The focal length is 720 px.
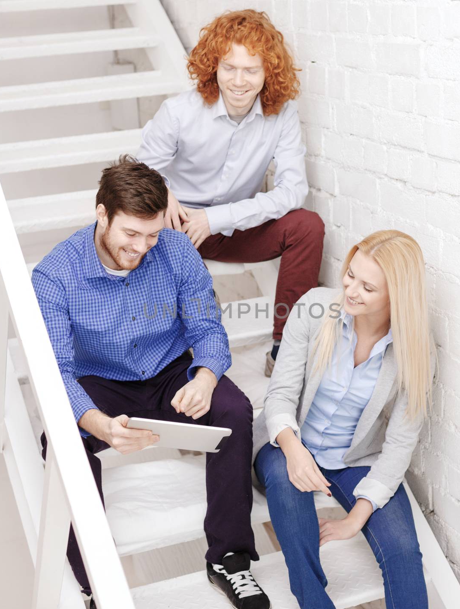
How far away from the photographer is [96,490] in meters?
1.10

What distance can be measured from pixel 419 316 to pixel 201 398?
555mm

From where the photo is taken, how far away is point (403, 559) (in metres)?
1.66

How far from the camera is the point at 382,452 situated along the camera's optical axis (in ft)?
5.83

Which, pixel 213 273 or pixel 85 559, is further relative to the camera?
pixel 213 273

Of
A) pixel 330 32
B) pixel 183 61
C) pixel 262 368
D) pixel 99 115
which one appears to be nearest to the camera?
pixel 330 32

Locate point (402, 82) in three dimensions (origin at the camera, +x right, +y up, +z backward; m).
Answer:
(0.41, 0.53, -1.71)

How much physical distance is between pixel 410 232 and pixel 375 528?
0.73 metres

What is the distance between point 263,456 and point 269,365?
499 mm

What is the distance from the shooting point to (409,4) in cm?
163

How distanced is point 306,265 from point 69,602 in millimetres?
1145

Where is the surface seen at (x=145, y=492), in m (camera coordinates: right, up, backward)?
(-0.22, -0.49, -1.86)

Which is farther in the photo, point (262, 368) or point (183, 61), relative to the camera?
point (183, 61)

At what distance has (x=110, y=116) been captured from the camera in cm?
388

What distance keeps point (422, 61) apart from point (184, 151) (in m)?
0.88

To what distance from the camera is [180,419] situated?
1.88 meters

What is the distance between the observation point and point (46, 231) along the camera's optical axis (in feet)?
12.9

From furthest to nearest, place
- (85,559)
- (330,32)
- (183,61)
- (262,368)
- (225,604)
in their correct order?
(183,61), (262,368), (330,32), (225,604), (85,559)

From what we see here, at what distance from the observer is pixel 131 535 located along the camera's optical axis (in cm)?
173

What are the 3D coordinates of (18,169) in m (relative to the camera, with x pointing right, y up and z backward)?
(-0.72, 0.46, -2.44)

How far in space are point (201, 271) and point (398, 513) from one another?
2.62ft

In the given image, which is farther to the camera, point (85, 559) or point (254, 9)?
point (254, 9)

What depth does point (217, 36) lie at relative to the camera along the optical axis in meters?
2.07
